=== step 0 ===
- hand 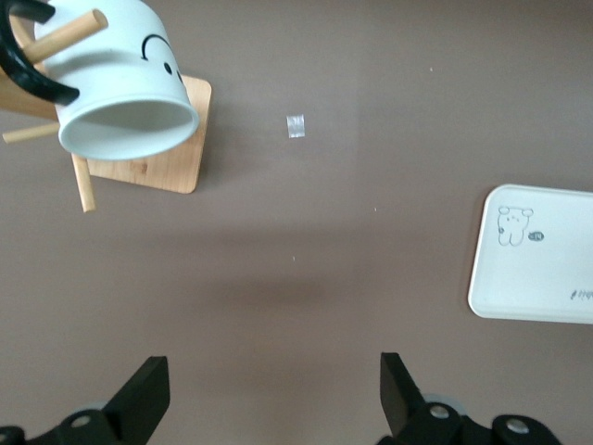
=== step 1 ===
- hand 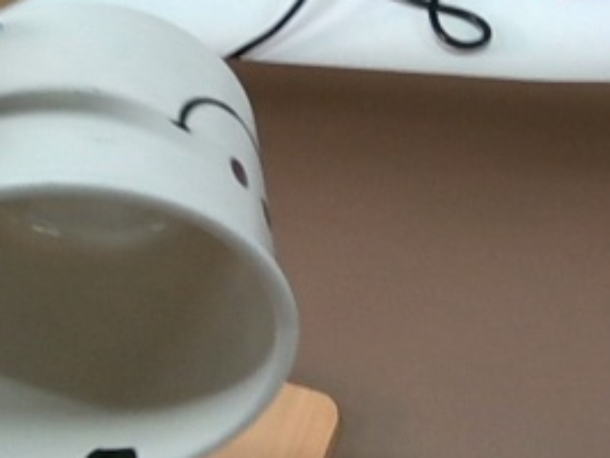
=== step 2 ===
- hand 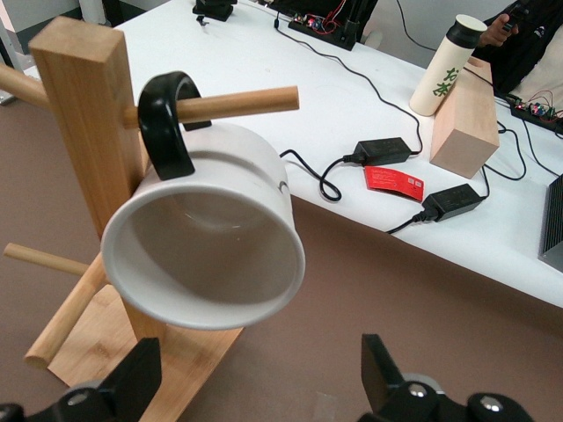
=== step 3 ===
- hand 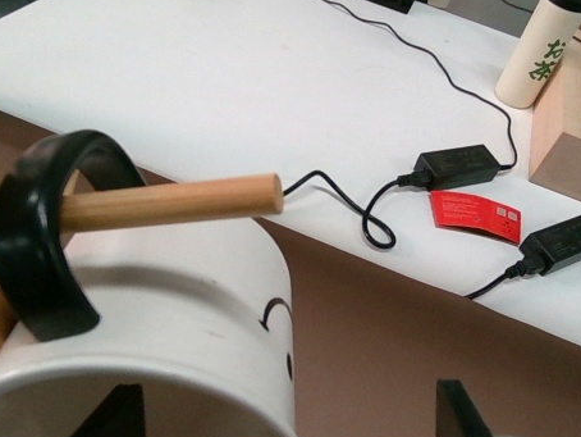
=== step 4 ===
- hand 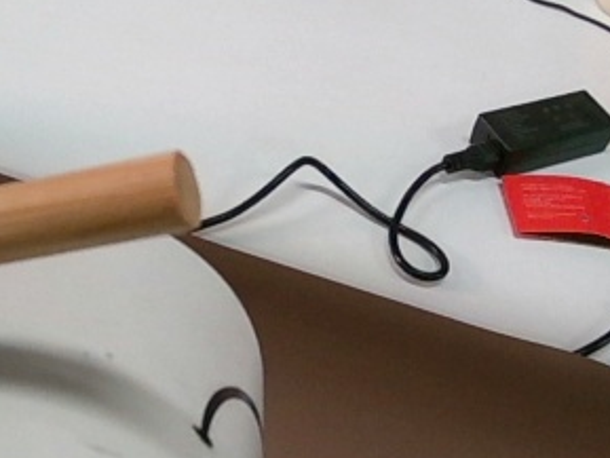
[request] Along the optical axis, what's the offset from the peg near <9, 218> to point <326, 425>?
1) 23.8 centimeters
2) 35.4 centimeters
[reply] 2
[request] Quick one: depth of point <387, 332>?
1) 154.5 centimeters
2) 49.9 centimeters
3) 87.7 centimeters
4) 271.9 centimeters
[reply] 2
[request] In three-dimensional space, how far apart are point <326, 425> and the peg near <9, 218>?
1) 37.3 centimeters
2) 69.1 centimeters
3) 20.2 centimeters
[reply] 1
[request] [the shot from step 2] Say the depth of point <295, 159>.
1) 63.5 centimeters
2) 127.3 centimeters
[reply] 1
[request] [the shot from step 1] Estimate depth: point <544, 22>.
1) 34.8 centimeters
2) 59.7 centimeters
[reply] 2
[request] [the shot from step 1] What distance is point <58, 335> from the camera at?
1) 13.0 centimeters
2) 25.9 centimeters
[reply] 2
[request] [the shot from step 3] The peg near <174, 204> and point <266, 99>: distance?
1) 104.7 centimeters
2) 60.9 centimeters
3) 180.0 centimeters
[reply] 2
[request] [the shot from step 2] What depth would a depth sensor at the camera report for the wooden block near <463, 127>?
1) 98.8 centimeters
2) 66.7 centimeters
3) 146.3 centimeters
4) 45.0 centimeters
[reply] 2
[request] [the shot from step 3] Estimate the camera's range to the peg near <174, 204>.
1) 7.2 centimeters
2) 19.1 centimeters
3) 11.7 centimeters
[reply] 3
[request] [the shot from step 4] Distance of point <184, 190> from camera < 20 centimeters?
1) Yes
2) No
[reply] 1
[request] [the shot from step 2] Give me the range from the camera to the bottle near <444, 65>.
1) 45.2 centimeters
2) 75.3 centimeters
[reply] 2
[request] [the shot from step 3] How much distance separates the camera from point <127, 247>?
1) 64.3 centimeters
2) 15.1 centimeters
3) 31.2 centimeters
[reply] 2
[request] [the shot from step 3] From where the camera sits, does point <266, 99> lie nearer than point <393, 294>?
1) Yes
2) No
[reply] 2
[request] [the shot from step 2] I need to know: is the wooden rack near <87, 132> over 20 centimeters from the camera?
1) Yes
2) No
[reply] 2
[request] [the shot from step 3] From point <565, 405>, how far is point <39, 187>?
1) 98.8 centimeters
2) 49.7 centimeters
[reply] 2
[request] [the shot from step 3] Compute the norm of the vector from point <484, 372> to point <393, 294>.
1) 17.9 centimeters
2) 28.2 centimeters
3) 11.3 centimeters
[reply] 3
